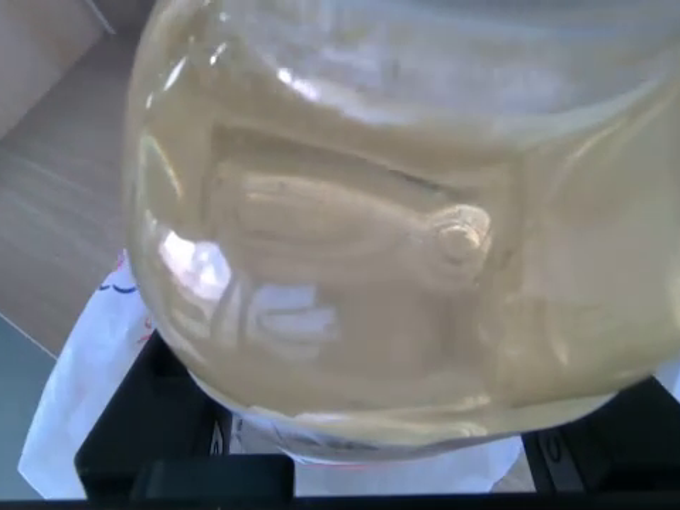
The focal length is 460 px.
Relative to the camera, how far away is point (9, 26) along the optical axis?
1.549ft

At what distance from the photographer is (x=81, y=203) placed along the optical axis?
42.6 cm

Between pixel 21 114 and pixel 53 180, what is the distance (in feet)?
0.409

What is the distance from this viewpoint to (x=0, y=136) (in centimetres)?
50.0

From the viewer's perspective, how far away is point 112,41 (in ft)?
1.829

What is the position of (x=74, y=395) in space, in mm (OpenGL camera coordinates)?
(-100, -53, -170)

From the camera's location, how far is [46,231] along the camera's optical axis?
0.417m

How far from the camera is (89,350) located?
0.562 feet

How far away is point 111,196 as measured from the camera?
1.381 ft

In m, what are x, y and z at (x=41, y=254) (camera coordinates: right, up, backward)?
(-0.266, 0.001, -0.402)

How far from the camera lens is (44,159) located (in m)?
0.478

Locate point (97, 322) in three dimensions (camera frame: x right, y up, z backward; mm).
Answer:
(-93, -26, -173)

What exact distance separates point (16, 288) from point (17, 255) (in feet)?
0.125

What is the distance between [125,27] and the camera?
0.553 meters

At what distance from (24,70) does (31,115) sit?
49mm
